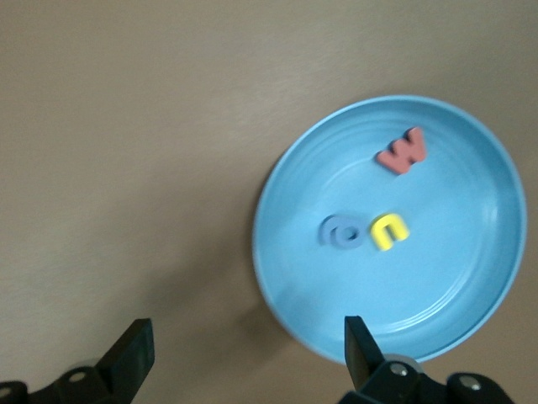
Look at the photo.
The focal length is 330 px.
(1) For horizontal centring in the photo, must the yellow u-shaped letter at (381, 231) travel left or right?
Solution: Left
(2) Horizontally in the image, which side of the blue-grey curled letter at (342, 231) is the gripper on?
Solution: Left
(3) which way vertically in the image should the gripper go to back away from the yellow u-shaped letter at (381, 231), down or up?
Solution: Down
